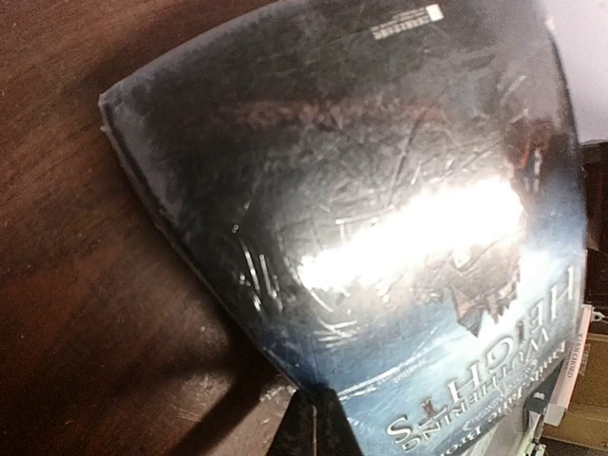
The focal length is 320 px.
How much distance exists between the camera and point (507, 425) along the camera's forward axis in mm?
341

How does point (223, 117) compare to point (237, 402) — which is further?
point (237, 402)

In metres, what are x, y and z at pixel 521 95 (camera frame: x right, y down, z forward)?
(0.071, -0.048, 0.085)

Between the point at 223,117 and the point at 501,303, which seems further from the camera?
the point at 501,303

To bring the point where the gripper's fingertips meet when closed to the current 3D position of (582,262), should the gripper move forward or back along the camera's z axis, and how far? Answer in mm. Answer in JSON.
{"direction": "forward", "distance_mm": 30}

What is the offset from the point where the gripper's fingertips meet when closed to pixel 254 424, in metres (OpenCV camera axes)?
(-0.021, 0.012, 0.004)

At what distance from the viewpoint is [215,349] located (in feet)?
0.291

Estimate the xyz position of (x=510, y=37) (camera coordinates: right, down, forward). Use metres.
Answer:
(0.067, -0.068, 0.079)

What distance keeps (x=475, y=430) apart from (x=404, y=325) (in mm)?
99

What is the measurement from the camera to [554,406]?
1.315 feet

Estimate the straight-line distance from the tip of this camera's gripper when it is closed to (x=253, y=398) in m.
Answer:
0.021

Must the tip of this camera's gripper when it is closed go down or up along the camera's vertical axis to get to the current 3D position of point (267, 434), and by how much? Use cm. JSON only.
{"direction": "down", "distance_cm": 1.9}

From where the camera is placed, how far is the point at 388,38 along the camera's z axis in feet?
0.222

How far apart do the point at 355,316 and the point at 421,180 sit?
0.131ft

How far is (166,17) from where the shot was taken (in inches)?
2.88

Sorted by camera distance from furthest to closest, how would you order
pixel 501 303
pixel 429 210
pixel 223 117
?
pixel 501 303 → pixel 429 210 → pixel 223 117

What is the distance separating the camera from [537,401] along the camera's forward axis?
1.324 ft

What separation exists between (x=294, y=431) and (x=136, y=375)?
0.148ft

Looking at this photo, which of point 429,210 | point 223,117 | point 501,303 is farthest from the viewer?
point 501,303

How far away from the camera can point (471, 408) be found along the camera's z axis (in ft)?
0.384

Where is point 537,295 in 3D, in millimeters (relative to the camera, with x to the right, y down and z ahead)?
(96, 25, 112)

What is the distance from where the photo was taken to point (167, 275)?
79mm

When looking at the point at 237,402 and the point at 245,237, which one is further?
the point at 237,402

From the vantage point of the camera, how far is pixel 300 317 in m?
0.077

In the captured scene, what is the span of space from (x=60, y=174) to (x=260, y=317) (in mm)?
61

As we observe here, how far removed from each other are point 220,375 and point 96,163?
70mm
